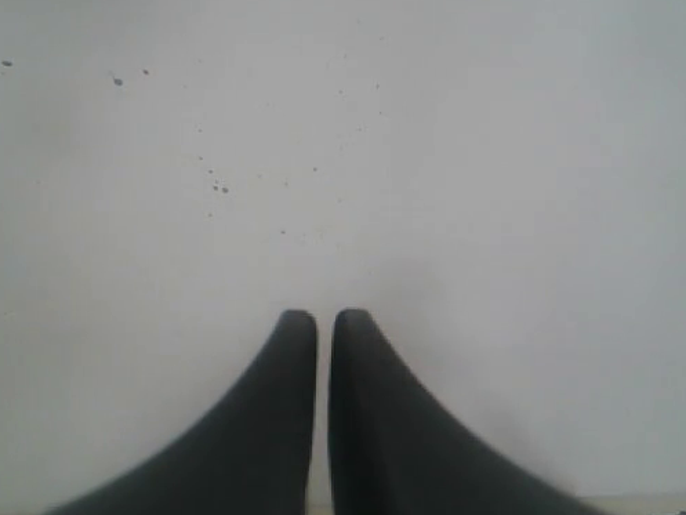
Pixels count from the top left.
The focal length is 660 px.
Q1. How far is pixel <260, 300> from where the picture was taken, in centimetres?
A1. Maybe 68.0 cm.

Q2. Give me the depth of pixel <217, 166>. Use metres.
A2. Depth: 0.646 m.

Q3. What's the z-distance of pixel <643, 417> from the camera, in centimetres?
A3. Around 82.4 cm.

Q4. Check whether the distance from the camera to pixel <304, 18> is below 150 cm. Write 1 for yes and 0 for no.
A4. 1

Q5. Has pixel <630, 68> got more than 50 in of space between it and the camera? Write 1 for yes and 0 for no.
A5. 0

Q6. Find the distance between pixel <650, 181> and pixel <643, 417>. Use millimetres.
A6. Just about 281 mm.

